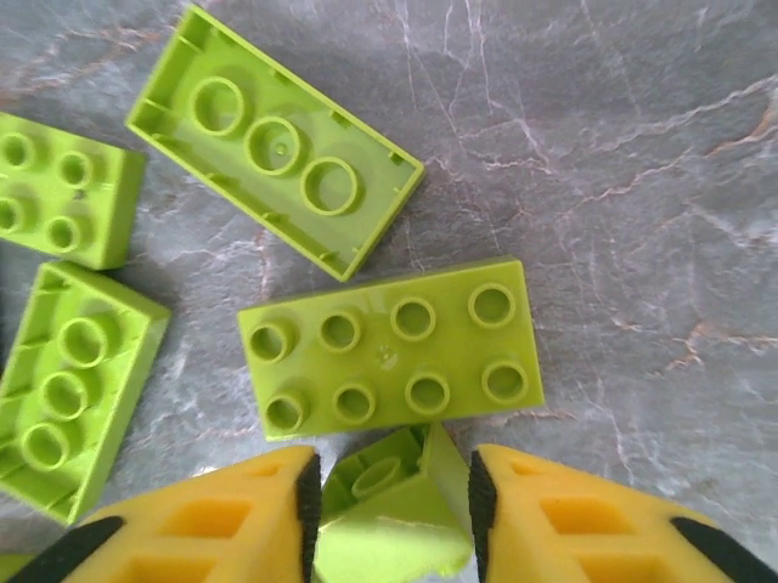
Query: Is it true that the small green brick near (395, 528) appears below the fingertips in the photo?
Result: Yes.
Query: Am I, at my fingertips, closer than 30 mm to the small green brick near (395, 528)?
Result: yes
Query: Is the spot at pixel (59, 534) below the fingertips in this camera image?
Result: Yes.
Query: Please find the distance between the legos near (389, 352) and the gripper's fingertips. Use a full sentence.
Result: Measured at the fingertips, my distance to the legos near (389, 352) is 23 mm.
